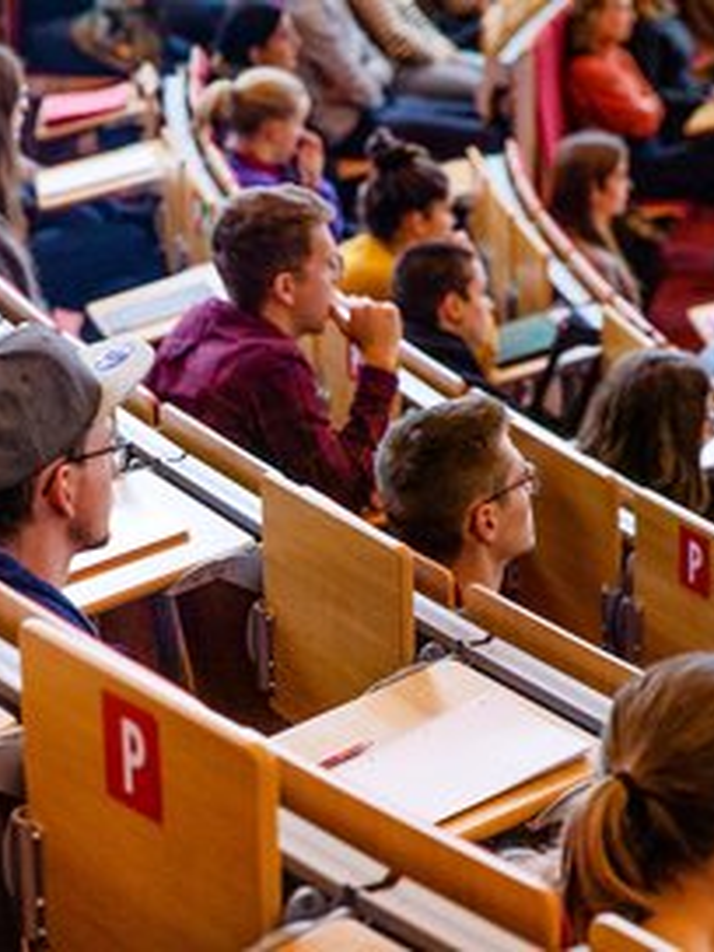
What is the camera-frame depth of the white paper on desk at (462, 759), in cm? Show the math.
Opposite edges: (334, 772), (590, 744)
Physical size parallel to the image plane ≈ 24.9 cm
Size in the image = √((590 − 334)² + (772 − 744)²) = 258 px
Focal length ≈ 2780 px
Distance from the camera = focal length × physical size / size in the image = 2780 × 24.9 / 258 = 268.3 cm
